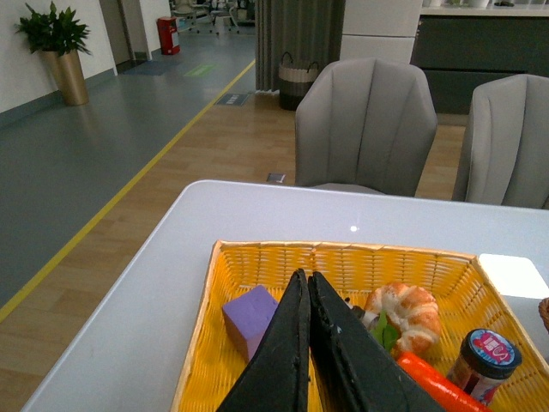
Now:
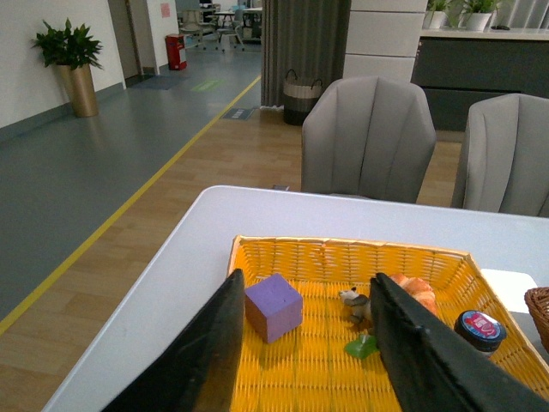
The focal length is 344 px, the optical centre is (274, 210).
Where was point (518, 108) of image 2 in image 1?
[525, 90]
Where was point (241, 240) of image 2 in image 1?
[222, 246]
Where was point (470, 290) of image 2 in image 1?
[477, 298]
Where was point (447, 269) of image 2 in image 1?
[451, 273]
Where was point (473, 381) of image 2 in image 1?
on the gripper
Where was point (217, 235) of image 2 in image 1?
[200, 236]
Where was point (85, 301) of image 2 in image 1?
[75, 298]
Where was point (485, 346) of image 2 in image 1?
[497, 373]
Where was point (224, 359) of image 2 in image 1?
on the gripper
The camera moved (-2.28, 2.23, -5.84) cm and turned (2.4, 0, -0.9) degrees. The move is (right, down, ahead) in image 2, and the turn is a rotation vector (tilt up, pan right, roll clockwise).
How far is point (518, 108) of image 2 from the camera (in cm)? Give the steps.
In image 1: (525, 90)
Lens distortion: small
With the camera's turn undone = (525, 90) rotated by (-2.4, 0, 0.9) degrees = (523, 110)
Parallax in x = 523 - 518 = 5 px, too small to triangulate
Depth ≈ 94.0 cm
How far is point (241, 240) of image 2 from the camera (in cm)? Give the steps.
In image 1: (222, 246)
Lens distortion: small
With the camera's turn undone = (222, 246) rotated by (-2.4, 0, 0.9) degrees = (221, 260)
Parallax in x = 221 - 241 = -20 px
Pixels from centre = 221 - 274 = -53 px
Depth = (focal length · move right - pixels from centre · move ahead) / parallax = (344 · (-2.28) - (-53) · (-5.84)) / (-20) = (-784.32 - 309.52) / (-20) = -1093.84 / (-20) = 54.7 cm
